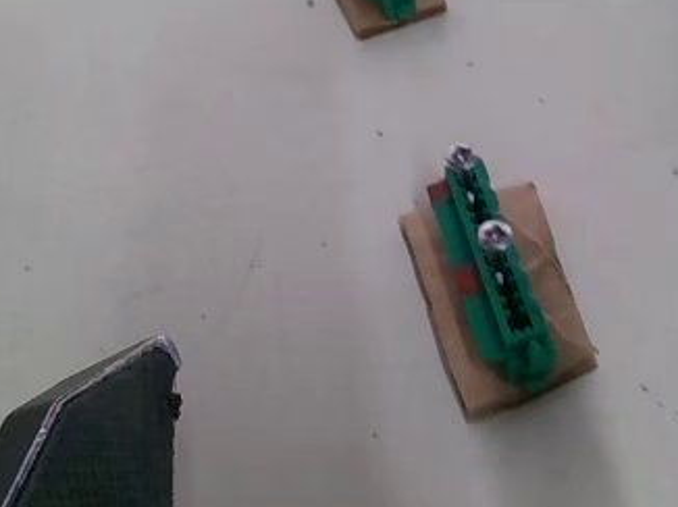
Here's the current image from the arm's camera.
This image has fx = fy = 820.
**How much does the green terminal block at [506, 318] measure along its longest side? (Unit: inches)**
2 inches

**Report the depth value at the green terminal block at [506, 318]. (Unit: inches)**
6 inches

